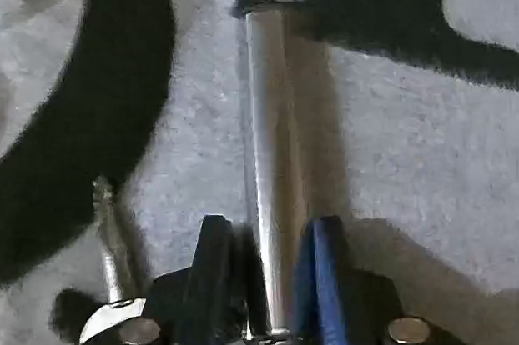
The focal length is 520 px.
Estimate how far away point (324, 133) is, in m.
0.146
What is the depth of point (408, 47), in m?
0.165
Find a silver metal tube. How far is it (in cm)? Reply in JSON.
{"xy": [277, 187], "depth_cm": 12.3}
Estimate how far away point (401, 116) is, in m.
0.149
